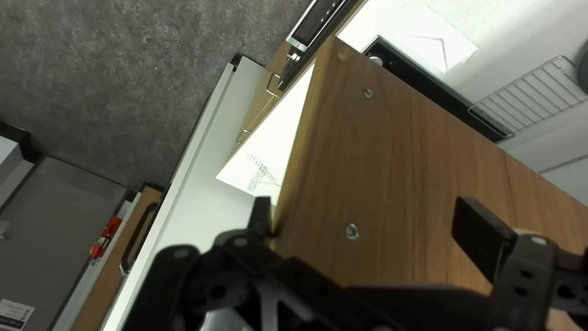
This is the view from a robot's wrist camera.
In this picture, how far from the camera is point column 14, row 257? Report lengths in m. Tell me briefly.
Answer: Point column 14, row 257 is at a depth of 3.68 m.
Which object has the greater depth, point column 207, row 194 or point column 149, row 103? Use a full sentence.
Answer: When point column 207, row 194 and point column 149, row 103 are compared by camera distance, the farther is point column 149, row 103.
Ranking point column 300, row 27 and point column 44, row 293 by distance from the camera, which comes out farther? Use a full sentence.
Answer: Out of point column 300, row 27 and point column 44, row 293, the one further from the camera is point column 44, row 293.
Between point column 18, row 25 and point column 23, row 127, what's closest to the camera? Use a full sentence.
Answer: Comparing point column 18, row 25 with point column 23, row 127, the nearer to the camera is point column 18, row 25.
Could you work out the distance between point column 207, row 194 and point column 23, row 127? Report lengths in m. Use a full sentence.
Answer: A string stretched from point column 207, row 194 to point column 23, row 127 would measure 3.24 m.
